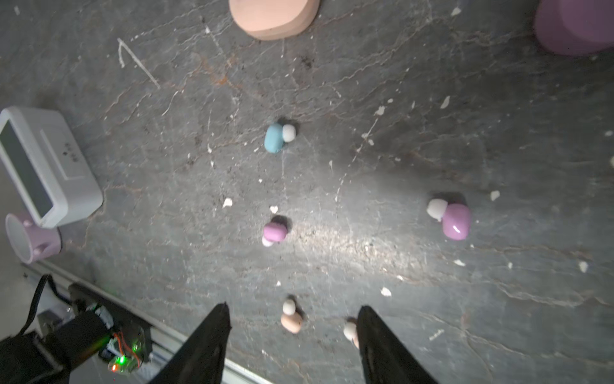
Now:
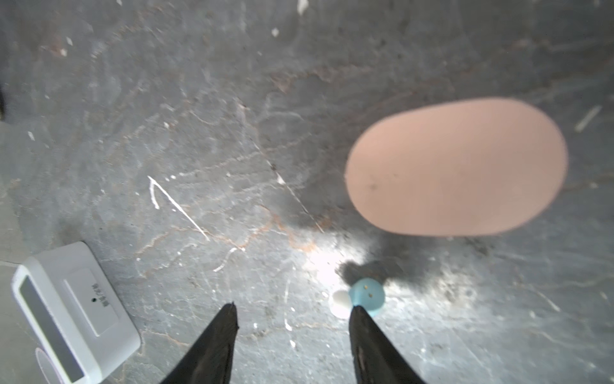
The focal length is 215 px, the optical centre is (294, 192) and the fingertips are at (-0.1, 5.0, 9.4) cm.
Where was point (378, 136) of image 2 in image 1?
out of view
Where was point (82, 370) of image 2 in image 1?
[51, 200]
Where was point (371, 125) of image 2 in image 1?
out of view
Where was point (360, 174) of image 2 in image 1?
out of view
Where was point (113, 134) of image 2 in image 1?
[91, 3]
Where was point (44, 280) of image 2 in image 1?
[23, 124]
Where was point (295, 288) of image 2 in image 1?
[214, 116]
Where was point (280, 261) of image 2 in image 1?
[205, 96]
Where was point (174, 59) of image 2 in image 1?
out of view
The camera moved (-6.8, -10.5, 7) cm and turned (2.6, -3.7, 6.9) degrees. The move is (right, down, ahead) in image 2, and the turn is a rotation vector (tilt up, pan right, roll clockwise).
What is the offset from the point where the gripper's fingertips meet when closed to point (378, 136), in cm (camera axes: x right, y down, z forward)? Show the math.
In image 1: out of view, so can't triangulate
Depth by eye ≈ 7.4 cm
Right of the camera = (x - centre x) · depth / focal length = (378 - 294) · 7.4 / 215 = 2.9 cm
Down from the camera = (y - centre y) · depth / focal length = (136 - 192) · 7.4 / 215 = -1.9 cm
From the fingertips = (right, down, depth) - fingertips = (2.9, -1.9, 7.4) - (-0.1, 5.0, 9.4) = (3.0, -6.9, -2.0) cm
Between the fingers? no
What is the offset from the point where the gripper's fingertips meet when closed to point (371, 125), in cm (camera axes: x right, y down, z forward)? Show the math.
In image 1: out of view, so can't triangulate
Depth by eye ≈ 9.7 cm
Right of the camera ≈ 3.5 cm
Down from the camera ≈ -2.8 cm
From the fingertips = (right, down, depth) - fingertips = (3.5, -2.8, 9.7) - (-0.1, 5.0, 9.4) = (3.6, -7.8, 0.3) cm
Between the fingers? no
